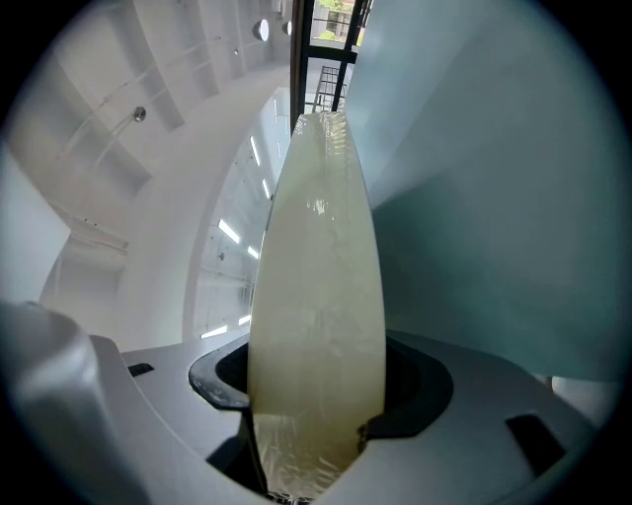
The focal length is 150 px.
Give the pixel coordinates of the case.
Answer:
(316, 297)

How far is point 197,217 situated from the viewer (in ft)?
4.396

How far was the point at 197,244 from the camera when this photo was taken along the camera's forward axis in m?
1.380

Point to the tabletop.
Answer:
(494, 198)
